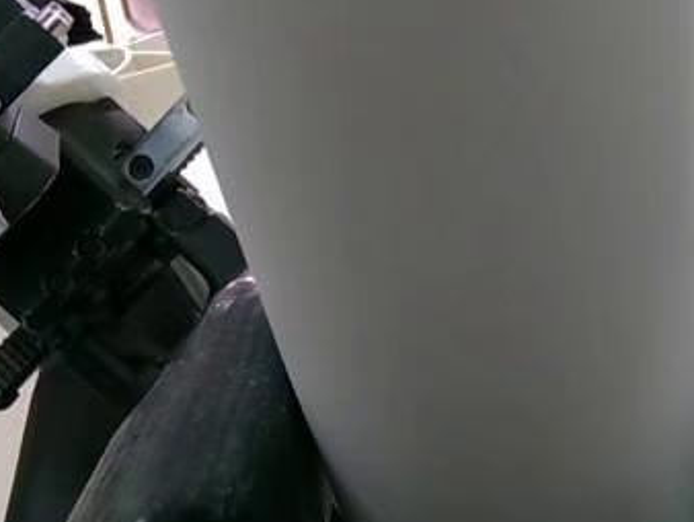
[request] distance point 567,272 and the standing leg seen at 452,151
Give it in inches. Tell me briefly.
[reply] Roughly 0.4 inches in a straight line.
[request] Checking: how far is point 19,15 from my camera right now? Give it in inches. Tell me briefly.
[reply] Somewhere near 5.6 inches.
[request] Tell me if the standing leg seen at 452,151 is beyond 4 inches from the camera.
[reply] No.
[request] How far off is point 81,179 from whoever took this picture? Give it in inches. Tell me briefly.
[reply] It's about 7.2 inches away.
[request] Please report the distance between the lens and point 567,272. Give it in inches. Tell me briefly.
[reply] Depth: 2.1 inches.
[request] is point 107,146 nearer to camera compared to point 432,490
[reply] No.
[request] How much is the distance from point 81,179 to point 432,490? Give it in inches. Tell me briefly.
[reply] Looks like 5.6 inches.
